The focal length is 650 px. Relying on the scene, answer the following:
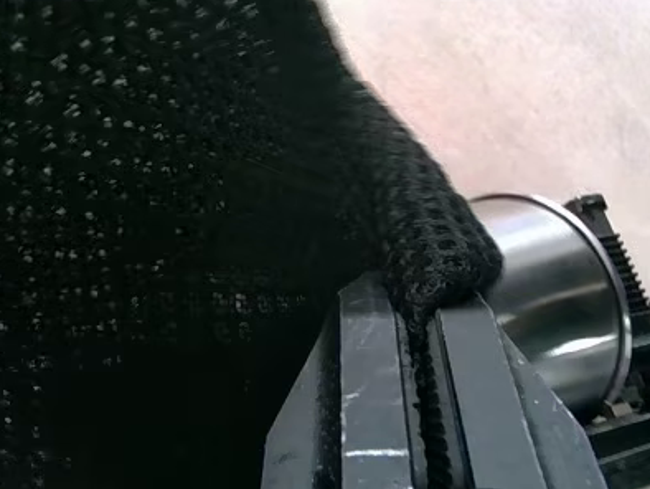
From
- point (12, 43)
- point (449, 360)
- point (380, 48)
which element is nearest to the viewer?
point (449, 360)

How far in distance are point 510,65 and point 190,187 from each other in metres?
0.172

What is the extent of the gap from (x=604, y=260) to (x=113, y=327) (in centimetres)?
8.9

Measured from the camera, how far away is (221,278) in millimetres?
128

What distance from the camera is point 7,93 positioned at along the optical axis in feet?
0.311

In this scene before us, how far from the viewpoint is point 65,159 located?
10.0 cm

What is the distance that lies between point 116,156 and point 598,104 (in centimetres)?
22.6

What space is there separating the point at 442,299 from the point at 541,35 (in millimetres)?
223

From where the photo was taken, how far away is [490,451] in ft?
0.192

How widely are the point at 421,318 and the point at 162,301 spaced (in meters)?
0.066

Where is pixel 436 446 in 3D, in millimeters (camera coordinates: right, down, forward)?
(11, 20, 63)

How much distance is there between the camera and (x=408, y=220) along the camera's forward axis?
0.272 feet

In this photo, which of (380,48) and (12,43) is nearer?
(12,43)

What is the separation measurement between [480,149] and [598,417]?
0.404 feet

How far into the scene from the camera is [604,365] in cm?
11.7

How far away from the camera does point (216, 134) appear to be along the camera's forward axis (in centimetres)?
10.8

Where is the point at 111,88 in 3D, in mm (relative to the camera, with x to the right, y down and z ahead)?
(-33, -24, 101)

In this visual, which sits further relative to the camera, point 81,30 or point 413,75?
point 413,75

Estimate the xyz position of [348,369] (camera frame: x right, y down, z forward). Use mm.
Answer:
(2, 13, 66)

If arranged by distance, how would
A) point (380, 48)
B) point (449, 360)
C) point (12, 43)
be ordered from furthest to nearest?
point (380, 48) > point (12, 43) > point (449, 360)

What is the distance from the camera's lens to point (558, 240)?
117 millimetres

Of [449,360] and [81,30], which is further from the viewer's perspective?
[81,30]

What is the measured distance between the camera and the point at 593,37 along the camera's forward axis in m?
0.281
